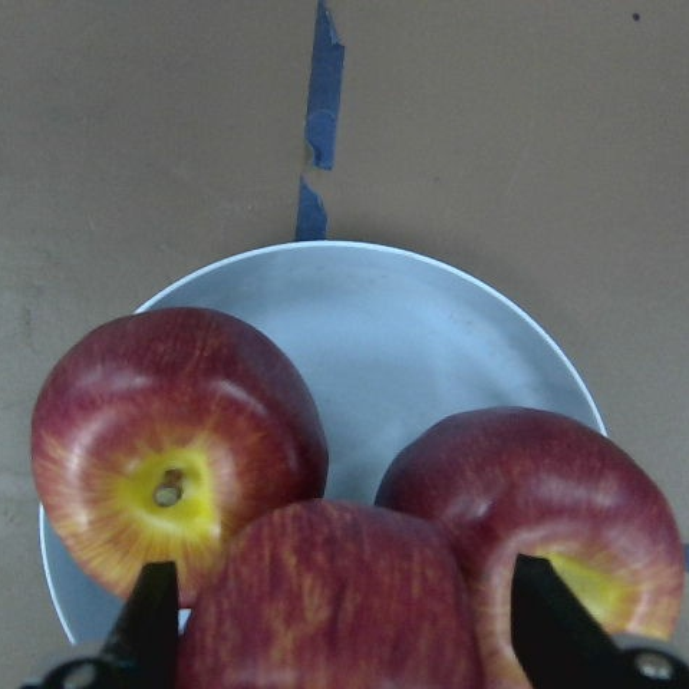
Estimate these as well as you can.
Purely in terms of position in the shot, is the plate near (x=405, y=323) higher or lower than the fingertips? higher
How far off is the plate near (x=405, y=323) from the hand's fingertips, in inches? 3.4 in
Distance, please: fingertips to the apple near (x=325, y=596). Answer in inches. 1.8 in
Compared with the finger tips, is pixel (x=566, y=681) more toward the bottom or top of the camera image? bottom
